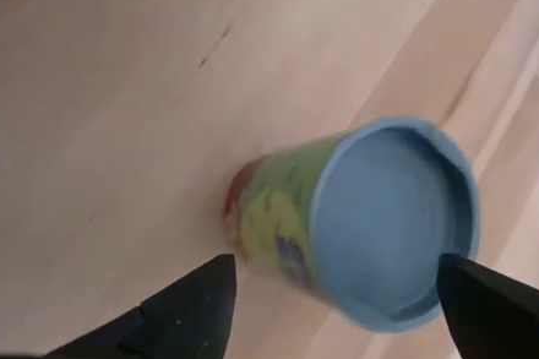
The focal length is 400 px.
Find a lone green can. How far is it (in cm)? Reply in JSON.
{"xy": [363, 226], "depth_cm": 12.0}
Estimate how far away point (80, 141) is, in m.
0.155
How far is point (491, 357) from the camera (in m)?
0.081
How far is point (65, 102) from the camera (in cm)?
15.2
